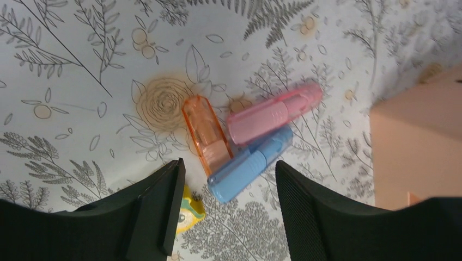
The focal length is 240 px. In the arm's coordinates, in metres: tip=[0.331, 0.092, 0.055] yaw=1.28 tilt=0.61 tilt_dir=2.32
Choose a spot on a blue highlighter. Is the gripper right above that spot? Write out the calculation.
Blue highlighter: at (233, 176)
Where the gripper would land: (215, 144)
Gap right in the picture ≈ 0.009 m
Gap up in the picture ≈ -0.023 m
Picture right, in the arm's axes = (cos(yaw), sin(yaw)) = (cos(1.28), sin(1.28)) = (0.287, 0.958)
Picture up, in the arm's axes = (-sin(yaw), cos(yaw)) = (-0.958, 0.287)
Move = gap right · picture right + gap up · picture up = 0.009 · (0.287, 0.958) + (-0.023) · (-0.958, 0.287) = (0.025, 0.002) m
New position = tip + move = (0.331, 0.092) + (0.025, 0.002) = (0.356, 0.094) m
Length of the move = √(0.025² + 0.002²) = 0.025 m
Lined up (within 0.02 m)? 0.025 ≥ 0.02, so no
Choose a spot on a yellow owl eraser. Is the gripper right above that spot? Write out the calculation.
Yellow owl eraser: at (191, 210)
Where the gripper would land: (215, 144)
Gap right in the picture ≈ -0.023 m
Gap up in the picture ≈ -0.054 m
Picture right, in the arm's axes = (cos(yaw), sin(yaw)) = (cos(1.28), sin(1.28)) = (0.287, 0.958)
Picture up, in the arm's axes = (-sin(yaw), cos(yaw)) = (-0.958, 0.287)
Move = gap right · picture right + gap up · picture up = -0.023 · (0.287, 0.958) + (-0.054) · (-0.958, 0.287) = (0.045, -0.038) m
New position = tip + move = (0.331, 0.092) + (0.045, -0.038) = (0.376, 0.054) m
Length of the move = √(0.045² + (-0.038)²) = 0.059 m
Lined up (within 0.02 m)? 0.059 ≥ 0.02, so no
